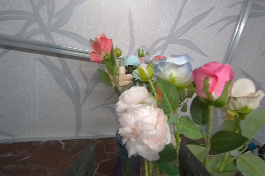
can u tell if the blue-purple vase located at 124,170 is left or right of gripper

Going by the photo, left.

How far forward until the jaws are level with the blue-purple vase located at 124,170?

It's 6 inches.

